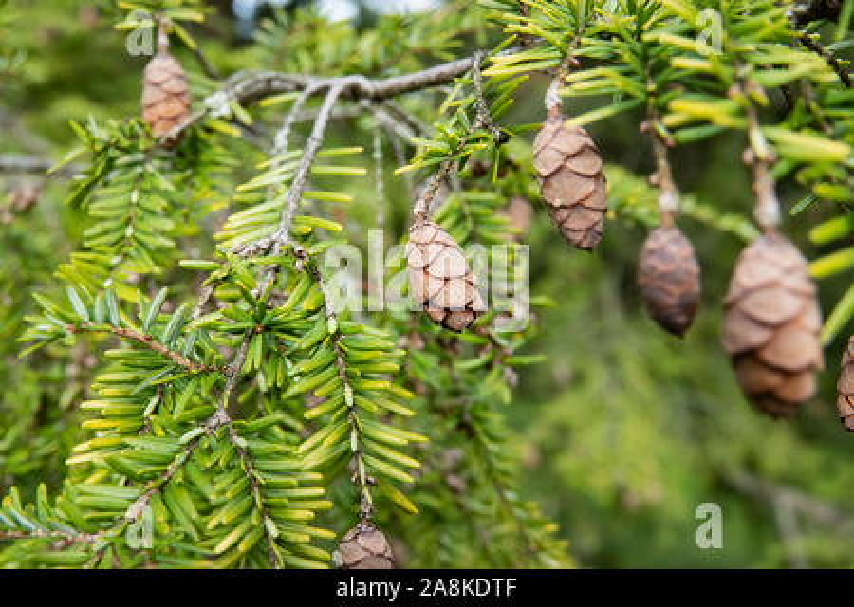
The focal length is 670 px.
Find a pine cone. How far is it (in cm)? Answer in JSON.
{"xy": [773, 327], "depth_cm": 8.5}
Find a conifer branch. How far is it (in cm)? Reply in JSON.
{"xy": [147, 344], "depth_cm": 11.7}
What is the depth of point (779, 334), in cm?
8.5
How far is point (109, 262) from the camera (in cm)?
15.0
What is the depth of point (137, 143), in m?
0.160
